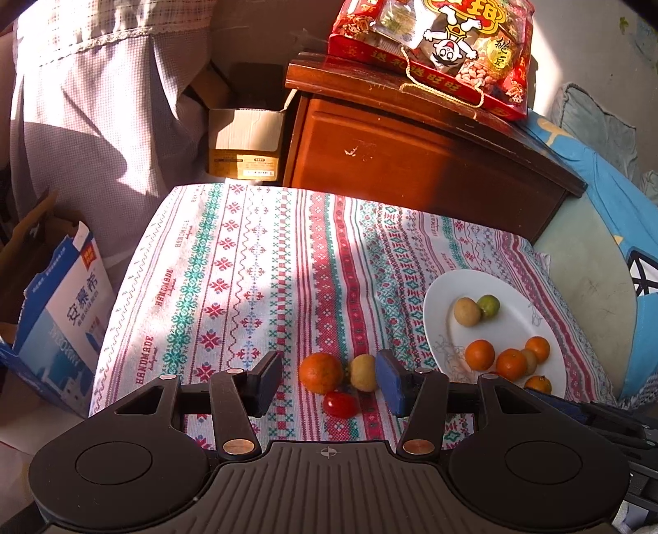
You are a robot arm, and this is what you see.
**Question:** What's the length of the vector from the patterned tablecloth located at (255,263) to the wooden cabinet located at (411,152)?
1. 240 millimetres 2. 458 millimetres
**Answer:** 1

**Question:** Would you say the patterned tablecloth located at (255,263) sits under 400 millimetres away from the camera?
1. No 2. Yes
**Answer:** 2

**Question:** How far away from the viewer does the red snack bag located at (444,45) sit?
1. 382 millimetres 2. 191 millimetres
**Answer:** 1

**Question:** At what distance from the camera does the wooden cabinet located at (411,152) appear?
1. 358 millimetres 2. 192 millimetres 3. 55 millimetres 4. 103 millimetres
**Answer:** 1

